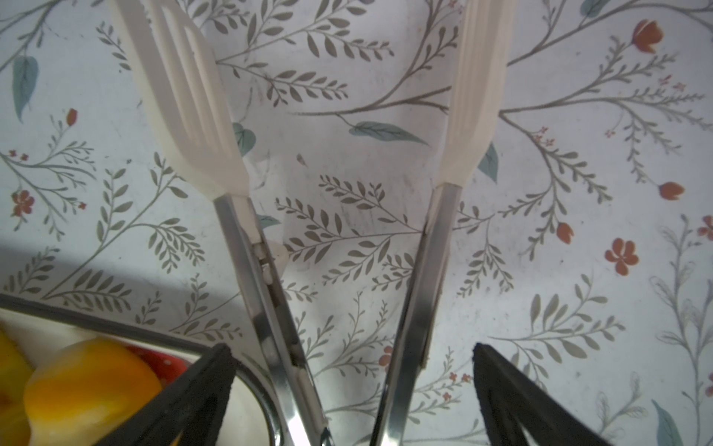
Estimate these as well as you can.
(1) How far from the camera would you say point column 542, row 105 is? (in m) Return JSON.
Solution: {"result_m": 0.129}
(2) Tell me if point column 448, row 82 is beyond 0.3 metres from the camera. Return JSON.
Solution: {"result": false}
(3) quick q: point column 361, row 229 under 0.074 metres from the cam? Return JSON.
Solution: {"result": false}
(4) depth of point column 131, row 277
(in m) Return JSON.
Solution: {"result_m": 0.133}
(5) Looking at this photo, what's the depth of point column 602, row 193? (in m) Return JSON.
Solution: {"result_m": 0.128}
